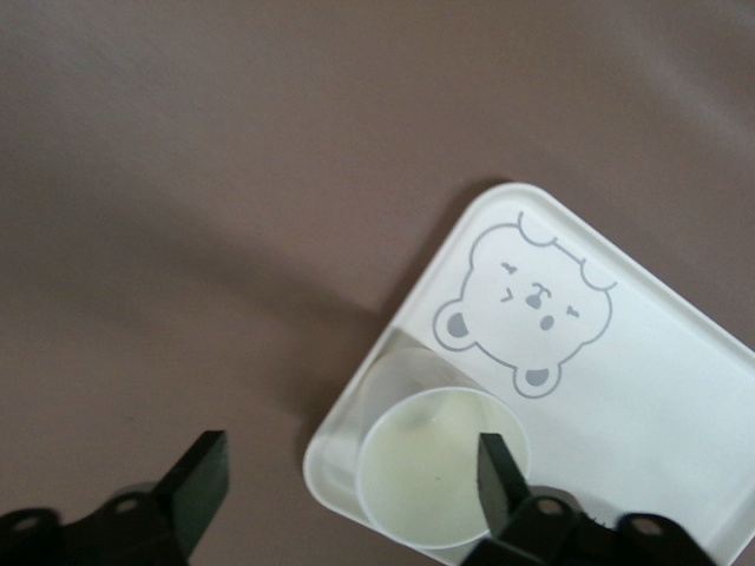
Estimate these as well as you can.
Operator: Would moving the gripper 6 centimetres in its pointing direction leave it still before the tray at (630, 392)? True or false?
Robot: true
Operator: How far sideways must you move the gripper to be aligned with the tray? I need it in cm.
Robot: 17.0 centimetres to the right
Operator: Measure the gap from the fingertips to the white cup. I need it in cm.
Robot: ~11.2 centimetres
